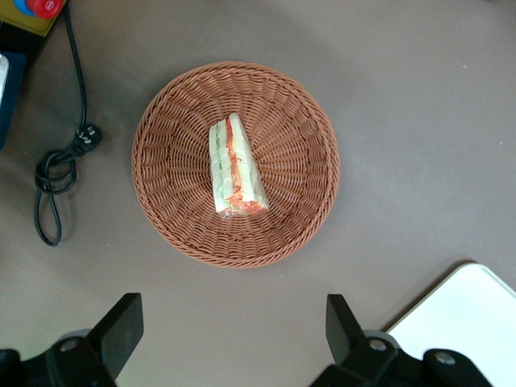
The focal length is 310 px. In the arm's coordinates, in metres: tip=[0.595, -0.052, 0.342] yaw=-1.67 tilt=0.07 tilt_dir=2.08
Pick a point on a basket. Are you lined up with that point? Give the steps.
Basket: at (306, 211)
Spot straight below the gripper: (260, 198)
Gap right in the picture ≈ 0.066 m
Gap up in the picture ≈ -0.033 m
Picture right, in the arm's axes = (cos(yaw), sin(yaw)) = (cos(-1.67), sin(-1.67)) = (-0.099, -0.995)
Picture up, in the arm's axes = (-sin(yaw), cos(yaw)) = (0.995, -0.099)
Move = gap right · picture right + gap up · picture up = 0.066 · (-0.099, -0.995) + (-0.033) · (0.995, -0.099) = (-0.039, -0.062) m
Target = tip + move = (0.595, -0.052) + (-0.039, -0.062) = (0.556, -0.114) m
Distance to move = √((-0.039)² + (-0.062)²) = 0.073 m
Lined up (within 0.02 m)? 0.073 ≥ 0.02, so no
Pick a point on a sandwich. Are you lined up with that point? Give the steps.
Sandwich: at (235, 168)
Spot straight below the gripper: (260, 198)
Gap right in the picture ≈ -0.031 m
Gap up in the picture ≈ 0.040 m
Picture right, in the arm's axes = (cos(yaw), sin(yaw)) = (cos(-1.67), sin(-1.67)) = (-0.099, -0.995)
Picture up, in the arm's axes = (-sin(yaw), cos(yaw)) = (0.995, -0.099)
Move = gap right · picture right + gap up · picture up = -0.031 · (-0.099, -0.995) + 0.040 · (0.995, -0.099) = (0.043, 0.027) m
Target = tip + move = (0.595, -0.052) + (0.043, 0.027) = (0.638, -0.025) m
Distance to move = √(0.043² + 0.027²) = 0.051 m
Lined up (within 0.02 m)? 0.051 ≥ 0.02, so no
